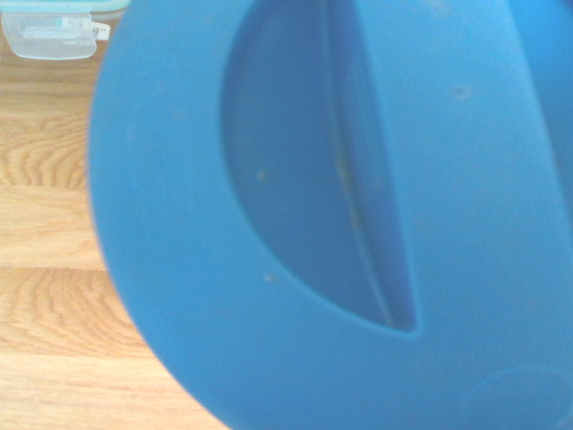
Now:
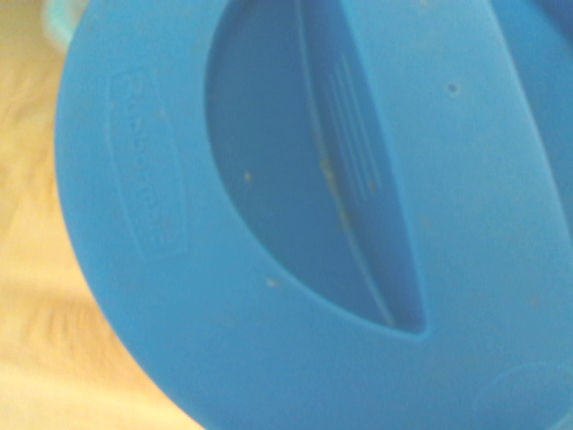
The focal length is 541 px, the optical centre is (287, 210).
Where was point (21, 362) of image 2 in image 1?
[9, 329]
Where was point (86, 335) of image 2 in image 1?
[74, 290]
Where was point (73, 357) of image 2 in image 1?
[65, 316]
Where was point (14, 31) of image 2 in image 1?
out of view
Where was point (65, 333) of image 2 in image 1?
[52, 292]
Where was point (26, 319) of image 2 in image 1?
[7, 283]
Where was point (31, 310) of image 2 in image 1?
[11, 272]
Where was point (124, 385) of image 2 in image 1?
[124, 337]
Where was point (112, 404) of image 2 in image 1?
[114, 359]
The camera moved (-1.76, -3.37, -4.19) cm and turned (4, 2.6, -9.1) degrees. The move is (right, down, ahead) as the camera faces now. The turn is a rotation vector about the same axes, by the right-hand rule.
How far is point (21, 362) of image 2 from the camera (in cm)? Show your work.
Match in image 1: (9, 329)
Lens distortion: small
With the camera's turn undone = (9, 329) rotated by (-4, -2.6, 9.1) degrees = (-47, 323)
Shift in x = -47 - 21 = -68 px
Pixels from centre = -47 - 287 = -334 px
Depth = (focal length * move right - pixels from centre * move ahead) / shift = (541 * (-1.76) - (-334) * (-4.19)) / (-68) = (-952.16 - 1399.46) / (-68) = -2351.62 / (-68) = 34.6 cm
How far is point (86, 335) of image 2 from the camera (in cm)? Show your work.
Match in image 1: (74, 290)
Lens distortion: small
With the camera's turn undone = (74, 290) rotated by (-4, -2.6, 9.1) degrees = (29, 293)
Shift in x = 29 - 86 = -57 px
Pixels from centre = 29 - 287 = -258 px
Depth = (focal length * move right - pixels from centre * move ahead) / shift = (541 * (-1.76) - (-258) * (-4.19)) / (-57) = (-952.16 - 1081.02) / (-57) = -2033.18 / (-57) = 35.7 cm
